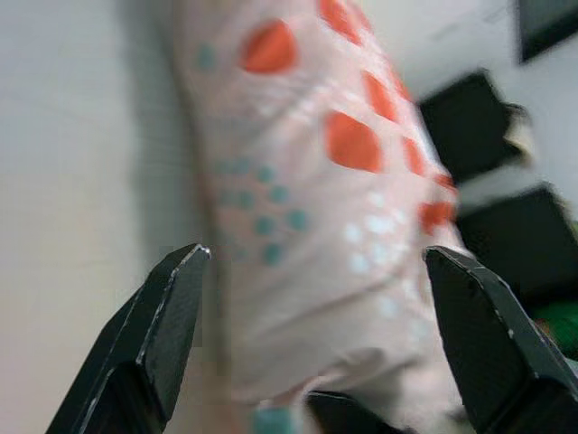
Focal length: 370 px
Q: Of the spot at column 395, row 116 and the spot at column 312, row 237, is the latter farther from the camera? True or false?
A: False
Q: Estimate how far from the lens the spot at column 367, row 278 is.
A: 243 mm
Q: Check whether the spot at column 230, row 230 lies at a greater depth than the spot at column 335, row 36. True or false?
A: False
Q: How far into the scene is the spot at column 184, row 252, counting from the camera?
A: 98 mm
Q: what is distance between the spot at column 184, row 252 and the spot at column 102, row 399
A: 42 mm
